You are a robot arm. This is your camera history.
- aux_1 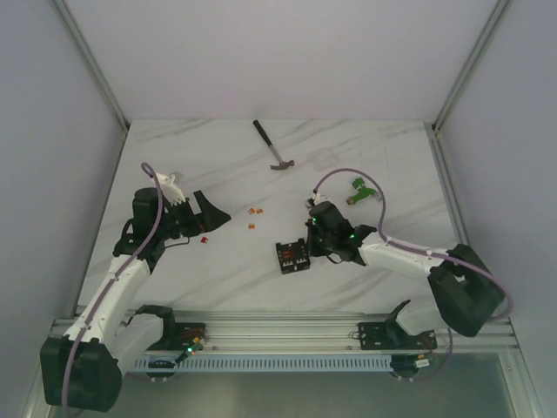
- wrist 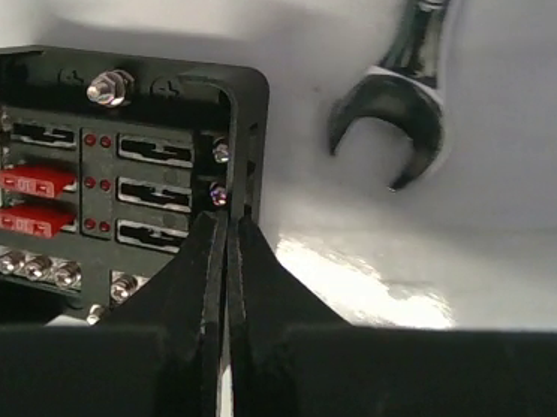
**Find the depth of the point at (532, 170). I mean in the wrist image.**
Approx. 16.1 centimetres

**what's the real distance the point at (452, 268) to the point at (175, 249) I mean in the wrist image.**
Approx. 7.9 centimetres

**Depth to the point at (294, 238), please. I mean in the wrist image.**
Approx. 18.2 centimetres

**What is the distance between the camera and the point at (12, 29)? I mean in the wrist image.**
Approx. 18.1 centimetres

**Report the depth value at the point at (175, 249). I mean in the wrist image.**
Approx. 15.8 centimetres

